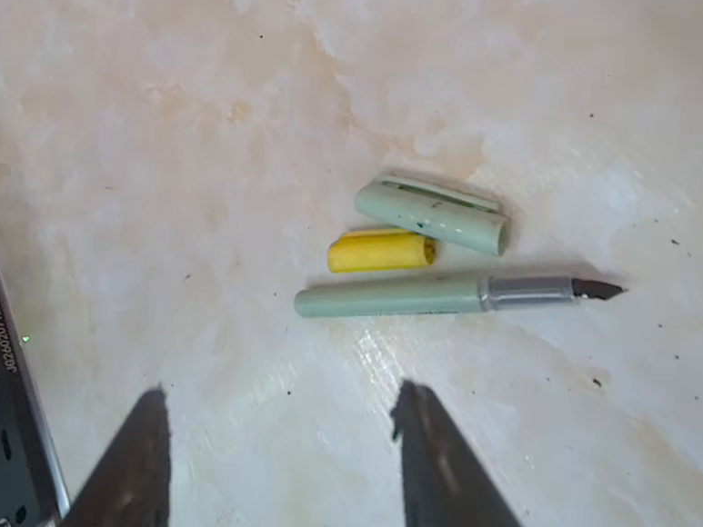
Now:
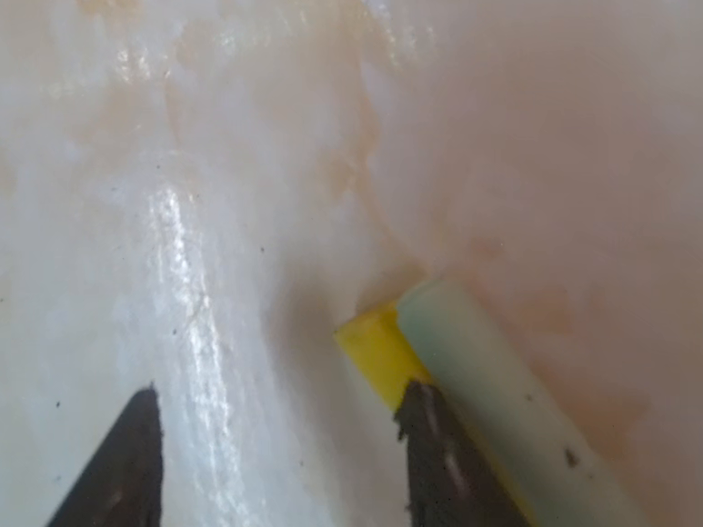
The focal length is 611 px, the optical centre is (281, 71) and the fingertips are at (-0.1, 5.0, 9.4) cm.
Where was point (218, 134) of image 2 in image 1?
[296, 139]
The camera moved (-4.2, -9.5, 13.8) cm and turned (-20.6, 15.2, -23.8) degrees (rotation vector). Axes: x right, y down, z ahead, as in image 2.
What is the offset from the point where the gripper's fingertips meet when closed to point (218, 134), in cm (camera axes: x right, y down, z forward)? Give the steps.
In image 1: (296, 139)
Lens distortion: small
With the camera's turn undone = (296, 139) rotated by (20.6, -15.2, 23.8) degrees = (149, -115)
Disparity in y = -115 - 134 = -249 px
Pixels from centre = -115 - 71 = -186 px
Depth = (focal length * move down - pixels from centre * move ahead) / disparity = (611 * (-9.5) - (-186) * 13.8) / (-249) = (-5804.5 - (-2566.8)) / (-249) = -3237.7 / (-249) = 13.0 cm
Right of the camera = (x - centre x) * depth / focal length = (218 - 281) * 13.0 / 611 = -1.3 cm
Down from the camera = (y - centre y) * depth / focal length = (134 - 71) * 13.0 / 611 = 1.3 cm
From the fingertips = (right, down, depth) - fingertips = (-1.3, 1.3, 13.0) - (-0.1, 5.0, 9.4) = (-1.2, -3.7, 3.6) cm
Between the fingers? no
